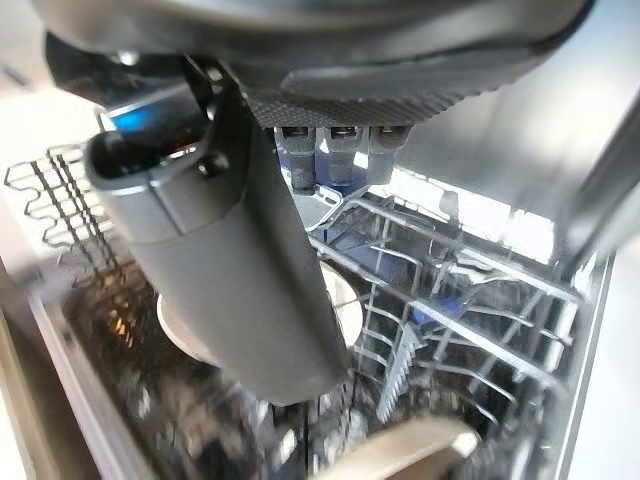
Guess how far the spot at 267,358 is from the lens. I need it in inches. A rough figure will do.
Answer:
3in
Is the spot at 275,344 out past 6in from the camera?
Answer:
No
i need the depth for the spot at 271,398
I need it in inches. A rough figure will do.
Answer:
4in
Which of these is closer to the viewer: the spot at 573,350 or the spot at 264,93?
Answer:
The spot at 264,93
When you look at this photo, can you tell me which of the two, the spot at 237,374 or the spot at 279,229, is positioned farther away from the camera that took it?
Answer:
The spot at 237,374
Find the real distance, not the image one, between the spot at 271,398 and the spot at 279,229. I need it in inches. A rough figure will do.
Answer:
3in
